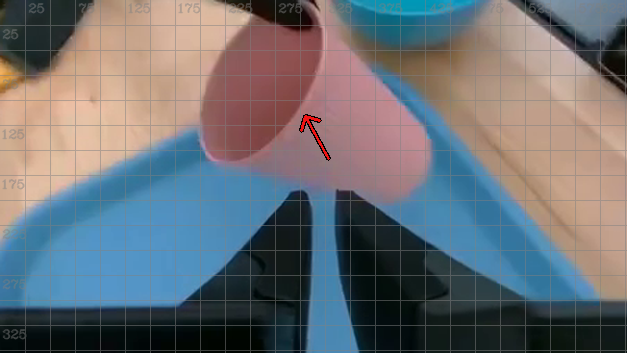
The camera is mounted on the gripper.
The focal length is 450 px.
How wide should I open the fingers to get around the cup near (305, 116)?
65 mm
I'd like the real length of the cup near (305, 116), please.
116 mm
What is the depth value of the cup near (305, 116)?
180 mm
